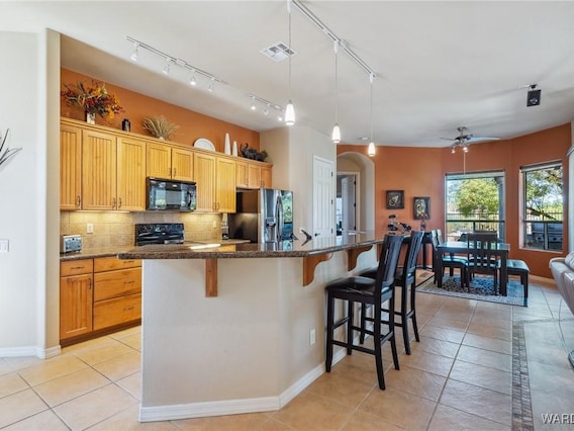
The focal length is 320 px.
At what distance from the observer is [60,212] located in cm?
307

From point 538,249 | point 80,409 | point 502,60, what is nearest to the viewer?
point 80,409

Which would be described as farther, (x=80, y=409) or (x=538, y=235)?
(x=538, y=235)

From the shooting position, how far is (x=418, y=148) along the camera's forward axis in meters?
7.60

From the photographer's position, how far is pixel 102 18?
8.34 feet

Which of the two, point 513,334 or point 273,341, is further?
point 513,334

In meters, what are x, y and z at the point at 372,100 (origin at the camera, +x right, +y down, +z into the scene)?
(1.18, -1.60, 4.47)

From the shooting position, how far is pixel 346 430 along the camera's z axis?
1899 mm

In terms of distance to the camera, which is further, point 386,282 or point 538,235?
point 538,235

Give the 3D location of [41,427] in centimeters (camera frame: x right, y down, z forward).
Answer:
(-149, 128, 186)

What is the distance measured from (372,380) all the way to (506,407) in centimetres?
86

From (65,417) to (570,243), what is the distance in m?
7.09

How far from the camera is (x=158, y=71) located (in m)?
3.47

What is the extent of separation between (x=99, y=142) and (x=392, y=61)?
10.6 feet

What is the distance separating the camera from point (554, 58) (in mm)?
3297

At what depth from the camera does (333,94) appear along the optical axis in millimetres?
4207

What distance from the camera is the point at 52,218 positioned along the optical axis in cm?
280

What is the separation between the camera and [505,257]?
16.3 feet

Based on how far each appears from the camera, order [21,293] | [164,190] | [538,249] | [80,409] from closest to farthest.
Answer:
[80,409]
[21,293]
[164,190]
[538,249]

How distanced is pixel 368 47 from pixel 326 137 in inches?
128

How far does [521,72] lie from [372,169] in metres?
4.06

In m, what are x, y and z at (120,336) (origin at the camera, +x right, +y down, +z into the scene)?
(-1.78, 1.29, 3.32)

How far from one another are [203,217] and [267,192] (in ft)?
3.53
